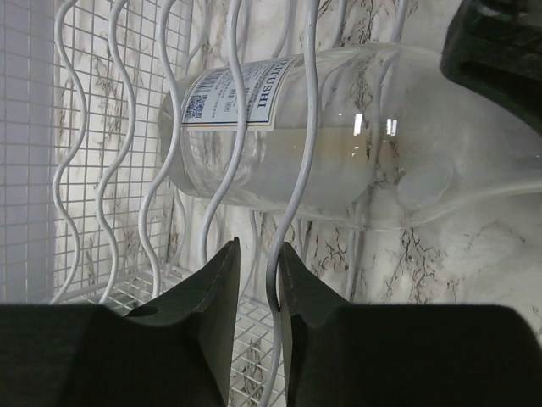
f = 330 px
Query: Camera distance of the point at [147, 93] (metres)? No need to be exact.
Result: Roughly 0.33 m.
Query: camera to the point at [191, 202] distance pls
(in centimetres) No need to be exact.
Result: Roughly 31 cm.
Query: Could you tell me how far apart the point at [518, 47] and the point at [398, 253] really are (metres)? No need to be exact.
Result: Roughly 0.17 m.
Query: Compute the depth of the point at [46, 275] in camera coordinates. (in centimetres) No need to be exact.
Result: Roughly 46 cm.
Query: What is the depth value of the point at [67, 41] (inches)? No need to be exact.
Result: Roughly 16 in.
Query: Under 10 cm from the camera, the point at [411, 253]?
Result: No.
